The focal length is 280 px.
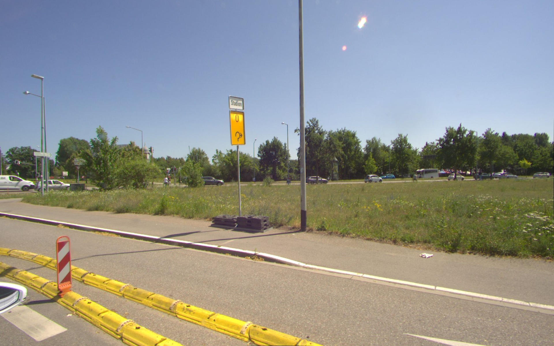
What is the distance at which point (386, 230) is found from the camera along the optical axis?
6.82m

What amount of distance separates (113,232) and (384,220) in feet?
24.7

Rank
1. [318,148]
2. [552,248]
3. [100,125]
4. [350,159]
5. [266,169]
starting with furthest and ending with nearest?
[350,159]
[266,169]
[318,148]
[100,125]
[552,248]

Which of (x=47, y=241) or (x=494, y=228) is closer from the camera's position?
(x=494, y=228)

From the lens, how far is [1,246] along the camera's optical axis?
6451 millimetres

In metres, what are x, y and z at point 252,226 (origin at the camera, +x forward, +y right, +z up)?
(7.51, -0.67, -1.22)

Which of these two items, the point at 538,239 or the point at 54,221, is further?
the point at 54,221

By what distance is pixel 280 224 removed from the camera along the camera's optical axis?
7.91 meters

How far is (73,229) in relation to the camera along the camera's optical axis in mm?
8966

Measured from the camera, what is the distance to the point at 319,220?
26.1 ft

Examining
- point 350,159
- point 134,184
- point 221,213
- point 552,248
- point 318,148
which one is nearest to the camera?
point 552,248

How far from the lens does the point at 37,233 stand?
27.0 ft

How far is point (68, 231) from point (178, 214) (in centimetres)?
329

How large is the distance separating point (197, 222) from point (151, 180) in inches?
833

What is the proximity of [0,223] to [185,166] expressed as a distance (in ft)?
79.0

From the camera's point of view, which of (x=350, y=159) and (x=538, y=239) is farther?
(x=350, y=159)

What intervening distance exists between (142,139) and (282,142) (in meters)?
32.9

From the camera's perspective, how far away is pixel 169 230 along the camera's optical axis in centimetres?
783

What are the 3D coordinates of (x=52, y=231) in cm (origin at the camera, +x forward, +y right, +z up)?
(848, -674, -155)

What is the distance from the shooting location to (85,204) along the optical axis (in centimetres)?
1346

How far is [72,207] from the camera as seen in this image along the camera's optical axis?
13999 millimetres

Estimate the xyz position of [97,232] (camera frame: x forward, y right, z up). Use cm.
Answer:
(831, -527, -153)

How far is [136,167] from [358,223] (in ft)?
83.8
